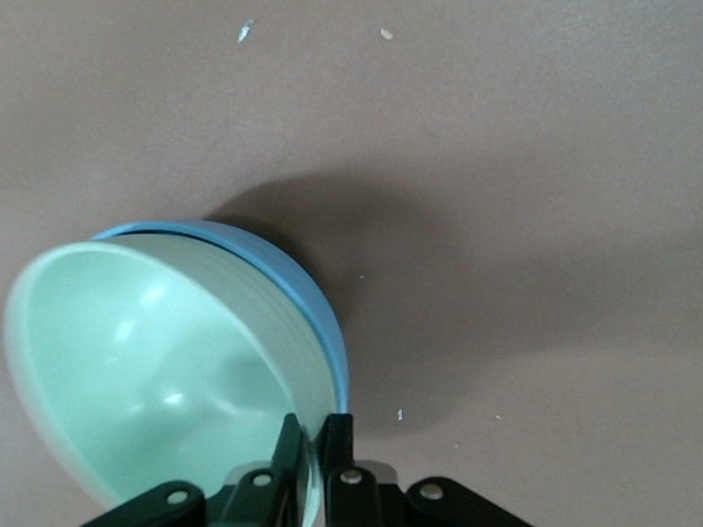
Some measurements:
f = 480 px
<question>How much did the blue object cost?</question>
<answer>I can't tell its price from the photo.</answer>
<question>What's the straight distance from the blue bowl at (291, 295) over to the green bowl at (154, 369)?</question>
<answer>8.7 centimetres</answer>
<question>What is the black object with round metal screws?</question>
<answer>It looks like a two-fingered gripper.</answer>
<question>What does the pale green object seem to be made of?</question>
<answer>Smooth, shiny plastic</answer>
